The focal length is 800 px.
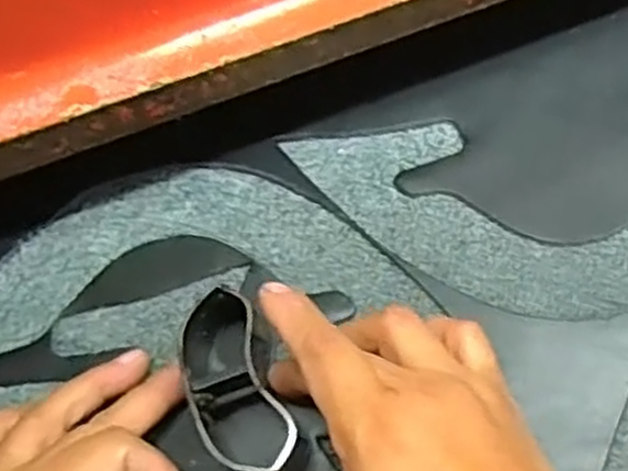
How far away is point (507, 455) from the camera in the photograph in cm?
27.9

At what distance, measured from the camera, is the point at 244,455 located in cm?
34.2

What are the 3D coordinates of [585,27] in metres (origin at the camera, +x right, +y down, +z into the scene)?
(0.145, -0.111, 0.405)

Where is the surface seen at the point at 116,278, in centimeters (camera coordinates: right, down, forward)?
(-8.9, 2.0, 39.9)

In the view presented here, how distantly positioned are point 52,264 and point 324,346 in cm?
17.3

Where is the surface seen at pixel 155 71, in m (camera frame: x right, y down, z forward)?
(-0.065, -0.070, 0.359)

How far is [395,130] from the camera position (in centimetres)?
40.5

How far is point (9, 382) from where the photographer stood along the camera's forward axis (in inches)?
15.20

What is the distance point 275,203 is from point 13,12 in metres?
0.135

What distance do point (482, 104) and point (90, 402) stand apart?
0.741 feet

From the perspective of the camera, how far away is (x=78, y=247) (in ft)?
1.344

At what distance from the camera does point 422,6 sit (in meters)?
0.360

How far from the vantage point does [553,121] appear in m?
0.384

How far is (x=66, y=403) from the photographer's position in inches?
13.78

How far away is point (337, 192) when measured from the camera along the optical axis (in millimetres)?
395
